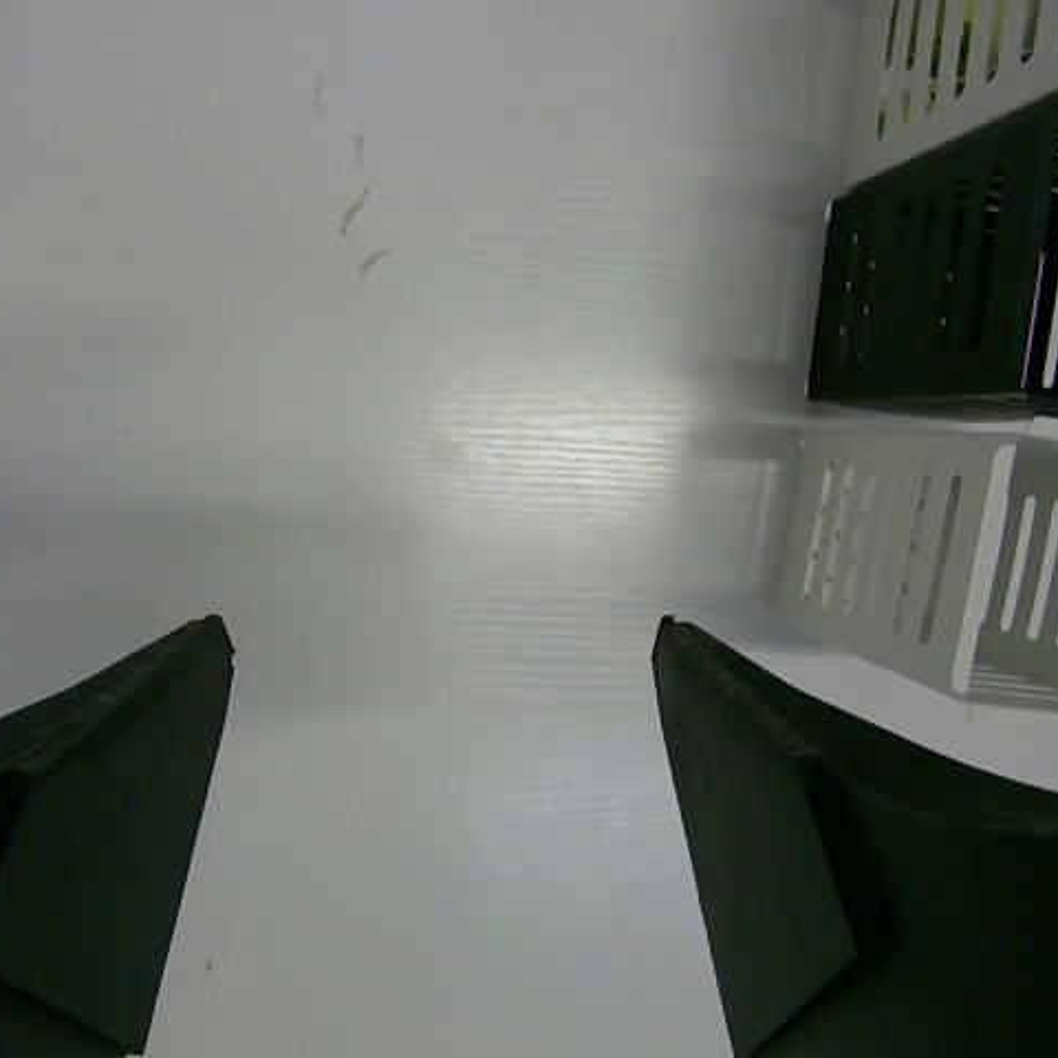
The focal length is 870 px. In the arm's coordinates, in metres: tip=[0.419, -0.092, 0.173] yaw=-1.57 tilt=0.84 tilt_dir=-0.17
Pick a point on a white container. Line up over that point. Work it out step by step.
White container: at (946, 67)
Where the gripper would land: (376, 561)
Offset right in the picture ≈ 0.176 m
Offset up in the picture ≈ 0.156 m
Picture right, in the arm's axes = (cos(yaw), sin(yaw)) = (cos(-1.57), sin(-1.57)) = (0.001, -1.000)
Picture up, in the arm's axes = (-sin(yaw), cos(yaw)) = (1.000, 0.001)
Move = offset right × picture right + offset up × picture up = 0.176 × (0.001, -1.000) + 0.156 × (1.000, 0.001) = (0.156, -0.176) m
Target = tip + move = (0.419, -0.092) + (0.156, -0.176) = (0.575, -0.268) m
Distance to move = √(0.156² + (-0.176)²) = 0.235 m
Already lined up (within 0.02 m)? 0.235 ≥ 0.02, so no
